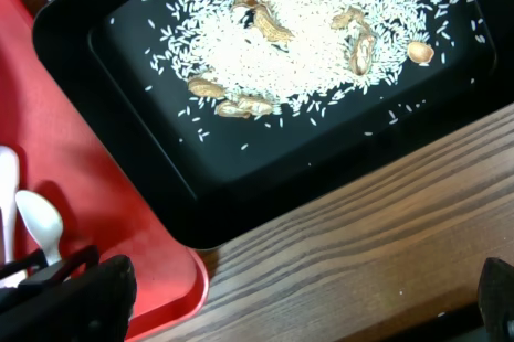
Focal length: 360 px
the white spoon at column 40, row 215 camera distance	0.288m.
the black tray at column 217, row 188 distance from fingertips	0.201m.
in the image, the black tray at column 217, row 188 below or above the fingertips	Above.
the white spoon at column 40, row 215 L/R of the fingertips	Left.
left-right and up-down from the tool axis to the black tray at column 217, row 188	Left by 0.071m, down by 0.079m.
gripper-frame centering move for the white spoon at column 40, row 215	Left by 0.216m, down by 0.102m.
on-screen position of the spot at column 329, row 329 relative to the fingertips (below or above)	Below.
